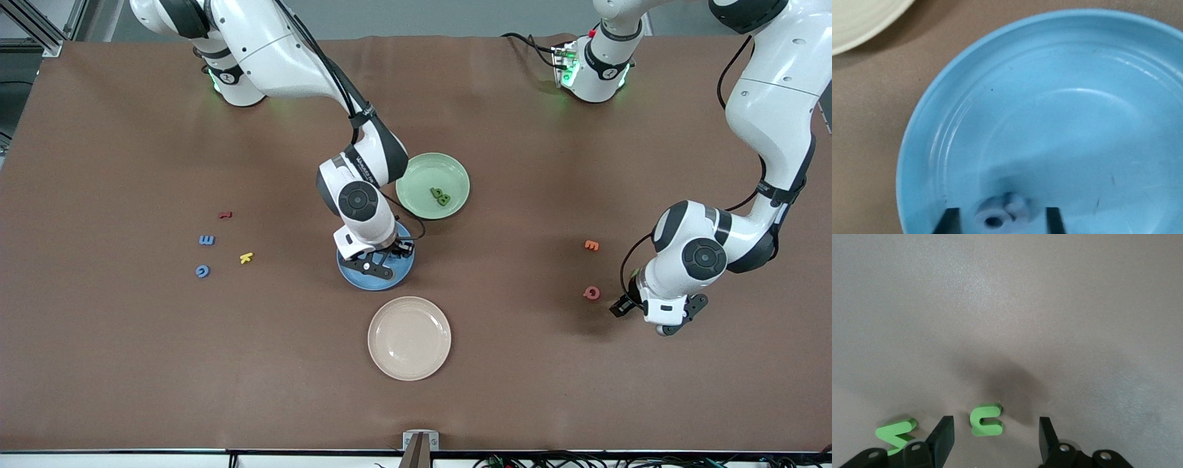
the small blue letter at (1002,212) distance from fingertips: 0.2in.
